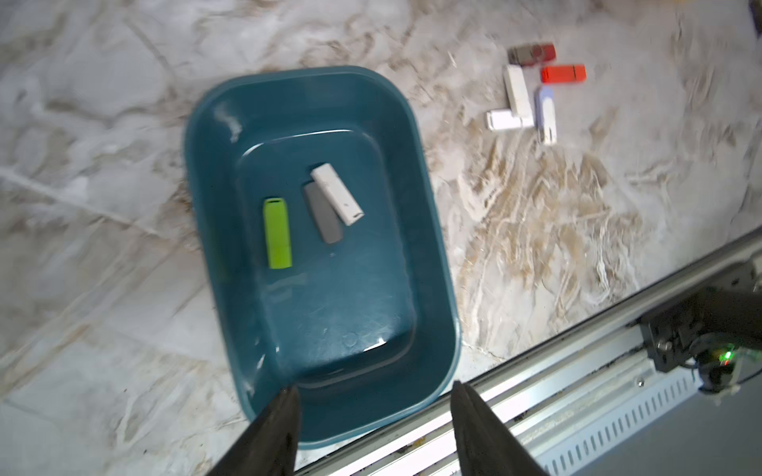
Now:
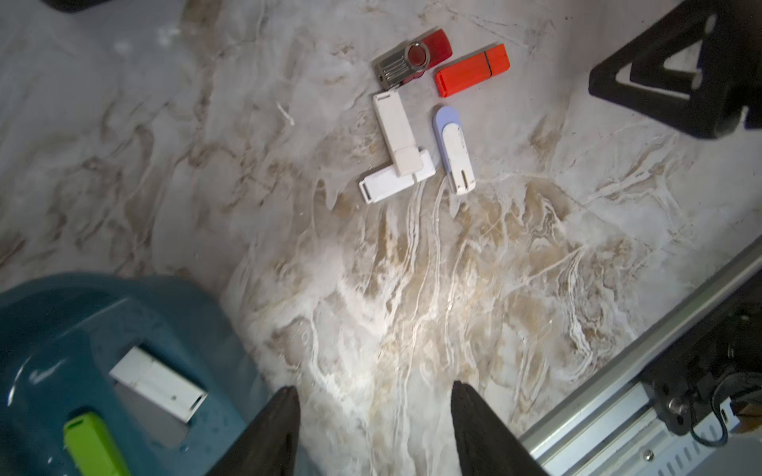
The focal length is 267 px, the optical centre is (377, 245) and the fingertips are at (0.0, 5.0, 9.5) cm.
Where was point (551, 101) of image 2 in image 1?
[605, 110]
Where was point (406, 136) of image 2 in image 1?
[524, 93]
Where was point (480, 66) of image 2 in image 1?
[569, 73]
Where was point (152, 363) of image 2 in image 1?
[336, 178]
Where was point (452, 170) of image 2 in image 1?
[543, 126]
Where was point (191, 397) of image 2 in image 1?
[355, 210]
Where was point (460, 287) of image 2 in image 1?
[533, 208]
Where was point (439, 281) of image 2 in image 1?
[520, 198]
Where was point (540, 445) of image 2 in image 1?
[564, 349]
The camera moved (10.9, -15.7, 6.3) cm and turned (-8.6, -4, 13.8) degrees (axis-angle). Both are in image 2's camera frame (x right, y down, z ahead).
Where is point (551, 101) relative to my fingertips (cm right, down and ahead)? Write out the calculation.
Match in image 1: (605, 110)
Lens distortion: small
With the camera's turn undone = (605, 110) rotated by (8.6, 4, -13.8) degrees = (617, -21)
Disparity in y = -21 − 101 = -122 px
Pixels from centre = -21 − 245 = -266 px
Depth = (focal length × move down − pixels from centre × move ahead) / disparity = (267 × (-15.7) − (-266) × 6.3) / (-122) = (-4191.9 − (-1675.8)) / (-122) = -2516.1 / (-122) = 20.6 cm
Right of the camera ≈ 13.5 cm
Down from the camera ≈ -10.4 cm
From the fingertips = (right, down, depth) − fingertips = (13.5, -10.4, 20.6) − (0.0, 5.0, 9.5) = (13.5, -15.4, 11.1) cm
Between the fingers? no
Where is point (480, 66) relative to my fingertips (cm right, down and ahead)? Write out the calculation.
Match in image 1: (569, 73)
Lens distortion: small
With the camera's turn undone = (569, 73) rotated by (8.6, 4, -13.8) degrees = (566, -56)
Disparity in y = -56 − 66 = -122 px
Pixels from centre = -56 − 245 = -301 px
Depth = (focal length × move down − pixels from centre × move ahead) / disparity = (267 × (-15.7) − (-301) × 6.3) / (-122) = (-4191.9 − (-1896.3)) / (-122) = -2295.6 / (-122) = 18.8 cm
Right of the camera ≈ 7.3 cm
Down from the camera ≈ -11.8 cm
From the fingertips = (right, down, depth) − fingertips = (7.3, -11.8, 18.8) − (0.0, 5.0, 9.5) = (7.3, -16.8, 9.3) cm
Between the fingers? no
